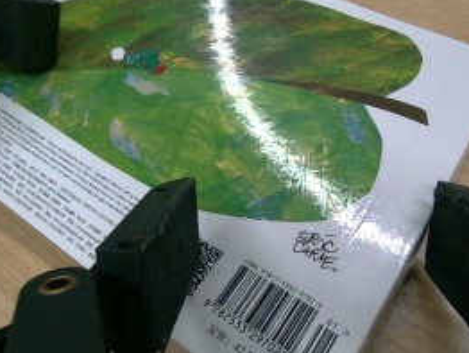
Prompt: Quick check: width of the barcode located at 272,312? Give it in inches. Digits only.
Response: 0.4

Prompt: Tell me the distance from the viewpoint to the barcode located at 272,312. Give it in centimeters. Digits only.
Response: 8.7

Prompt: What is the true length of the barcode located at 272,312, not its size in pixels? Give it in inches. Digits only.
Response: 0.8

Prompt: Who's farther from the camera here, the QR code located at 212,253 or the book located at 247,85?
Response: book

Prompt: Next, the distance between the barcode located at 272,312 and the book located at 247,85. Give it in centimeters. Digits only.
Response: 7.5

